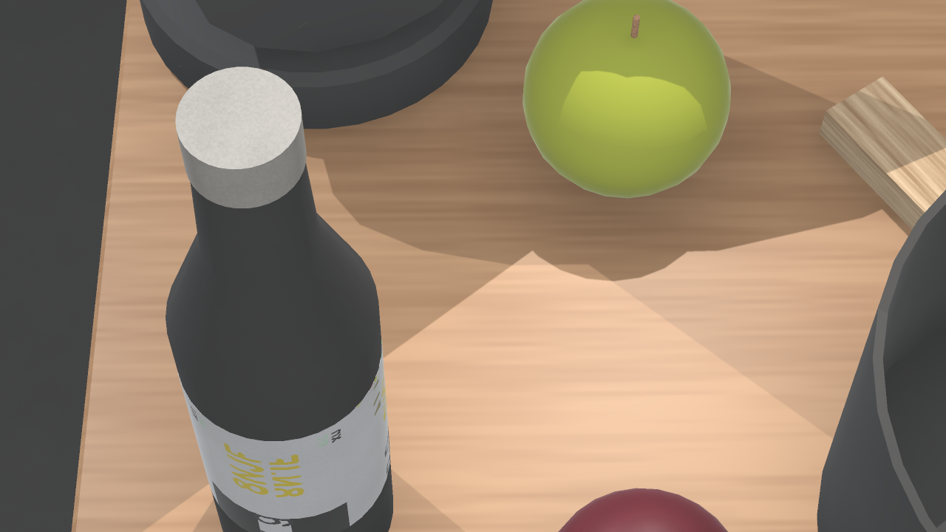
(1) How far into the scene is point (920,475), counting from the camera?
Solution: Depth: 64 centimetres.
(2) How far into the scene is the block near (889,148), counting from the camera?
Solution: Depth: 70 centimetres.
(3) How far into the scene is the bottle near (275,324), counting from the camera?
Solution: Depth: 48 centimetres.
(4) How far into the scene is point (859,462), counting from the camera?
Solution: Depth: 55 centimetres.
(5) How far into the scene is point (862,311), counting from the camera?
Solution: Depth: 68 centimetres.
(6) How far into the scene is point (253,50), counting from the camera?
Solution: Depth: 69 centimetres.
